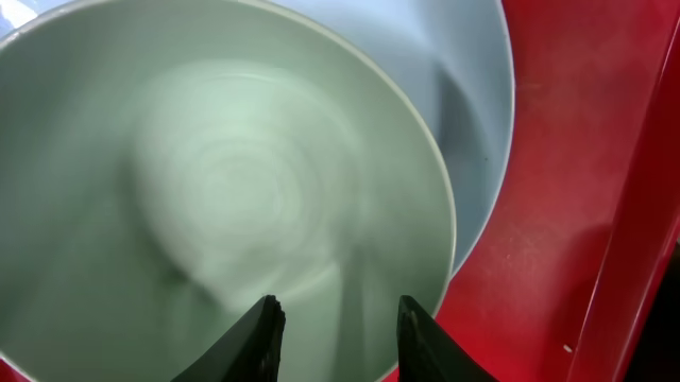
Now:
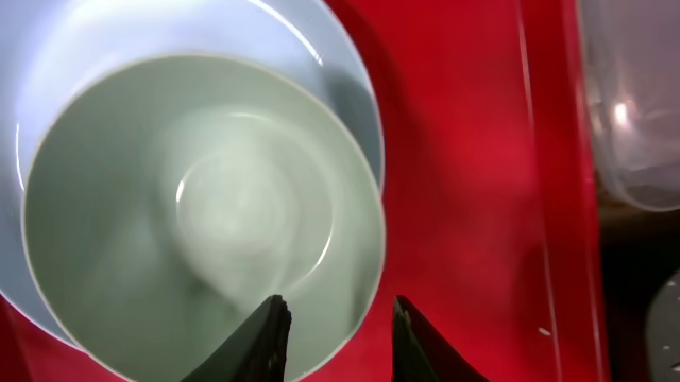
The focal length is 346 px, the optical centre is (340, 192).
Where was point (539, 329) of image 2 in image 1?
[563, 346]
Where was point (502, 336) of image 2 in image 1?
[530, 351]
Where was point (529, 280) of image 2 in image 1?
[572, 306]
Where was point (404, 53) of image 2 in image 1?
[537, 55]
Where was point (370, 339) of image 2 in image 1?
hidden
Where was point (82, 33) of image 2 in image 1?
out of view
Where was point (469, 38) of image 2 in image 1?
[611, 52]
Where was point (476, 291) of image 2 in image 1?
[522, 311]
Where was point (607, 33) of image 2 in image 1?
out of view
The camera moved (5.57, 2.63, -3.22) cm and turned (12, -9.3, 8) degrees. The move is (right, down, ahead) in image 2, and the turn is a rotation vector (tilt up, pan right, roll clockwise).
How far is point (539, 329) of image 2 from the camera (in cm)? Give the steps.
Match in image 1: (563, 346)
Lens distortion: small
Corrected for the turn = (563, 346) rotated by (-12, 9.3, -8) degrees = (723, 427)
Disparity in x = 723 - 539 = 184 px
Pixels from centre = 723 - 340 = 383 px
Depth = (focal length × move right - pixels from centre × move ahead) / disparity = (346 × 5.57 - 383 × (-3.22)) / 184 = (1927.22 - (-1233.26)) / 184 = 3160.48 / 184 = 17.2 cm
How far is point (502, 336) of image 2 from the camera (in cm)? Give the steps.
Match in image 1: (530, 351)
Lens distortion: small
Corrected for the turn = (530, 351) rotated by (-12, 9.3, -8) degrees = (678, 437)
Disparity in x = 678 - 502 = 176 px
Pixels from centre = 678 - 340 = 338 px
Depth = (focal length × move right - pixels from centre × move ahead) / disparity = (346 × 5.57 - 338 × (-3.22)) / 176 = (1927.22 - (-1088.36)) / 176 = 3015.58 / 176 = 17.1 cm
